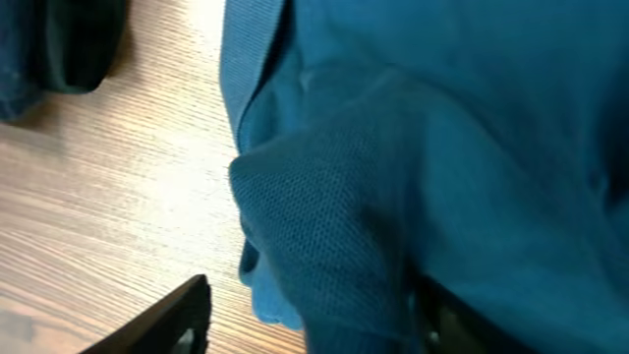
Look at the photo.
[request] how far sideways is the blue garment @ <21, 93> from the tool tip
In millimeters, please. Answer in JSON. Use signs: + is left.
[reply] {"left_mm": 150}
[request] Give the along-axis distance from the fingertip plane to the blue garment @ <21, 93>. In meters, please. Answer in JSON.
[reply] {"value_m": 0.093}
